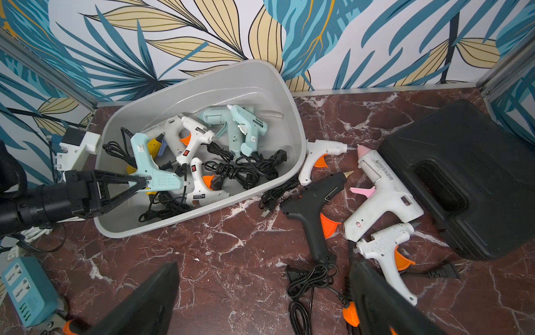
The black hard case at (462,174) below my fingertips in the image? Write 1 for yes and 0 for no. 0
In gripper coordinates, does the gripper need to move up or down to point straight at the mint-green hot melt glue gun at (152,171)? down
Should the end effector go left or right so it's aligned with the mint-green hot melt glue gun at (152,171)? left
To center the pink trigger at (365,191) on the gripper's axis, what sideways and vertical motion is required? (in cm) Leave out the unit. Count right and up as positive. 20.6, -12.8
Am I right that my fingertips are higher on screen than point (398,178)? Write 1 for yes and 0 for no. 0
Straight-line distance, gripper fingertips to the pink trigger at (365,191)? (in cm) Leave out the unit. 35.5
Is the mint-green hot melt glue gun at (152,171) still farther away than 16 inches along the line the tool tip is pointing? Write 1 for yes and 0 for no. 0
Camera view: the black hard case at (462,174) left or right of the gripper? right
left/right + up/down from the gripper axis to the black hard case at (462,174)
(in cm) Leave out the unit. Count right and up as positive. 34.4, -7.0
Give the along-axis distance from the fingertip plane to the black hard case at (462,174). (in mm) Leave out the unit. 224
